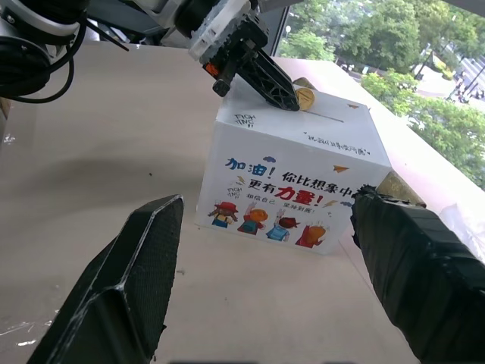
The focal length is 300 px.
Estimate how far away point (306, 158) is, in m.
0.292
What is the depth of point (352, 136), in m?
0.309
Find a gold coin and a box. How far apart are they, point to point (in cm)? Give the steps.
Gold coin: at (305, 95), depth ≈ 32.5 cm
Box: at (285, 171), depth ≈ 30.2 cm
Offset across the image ≈ 8.7 cm
Depth offset = 32.5 - 30.2 = 2.3 cm
Total distance = sqrt(offset across the image^2 + depth offset^2) = sqrt(8.7^2 + 2.3^2) = 9.0 cm
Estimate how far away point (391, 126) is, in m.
0.690
